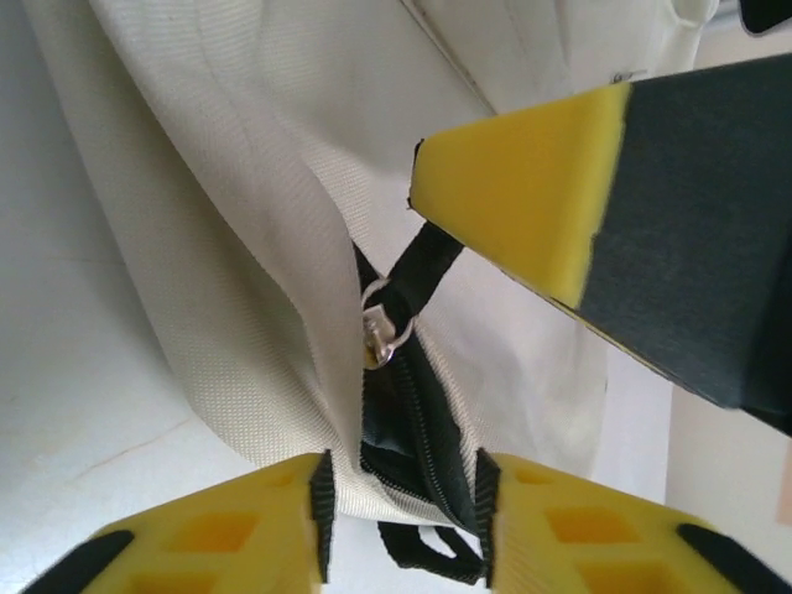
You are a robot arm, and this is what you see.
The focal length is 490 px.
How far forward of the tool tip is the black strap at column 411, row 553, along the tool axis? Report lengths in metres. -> 0.049
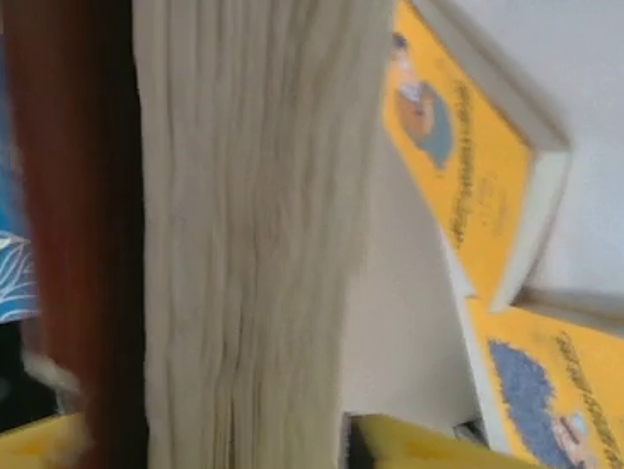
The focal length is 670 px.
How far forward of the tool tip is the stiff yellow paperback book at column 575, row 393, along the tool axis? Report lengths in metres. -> 0.218
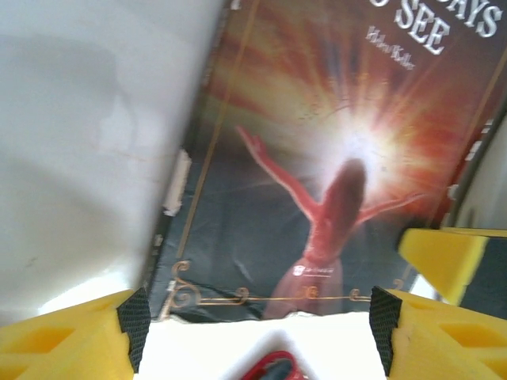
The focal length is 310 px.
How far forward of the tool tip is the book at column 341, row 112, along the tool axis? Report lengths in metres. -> 0.057
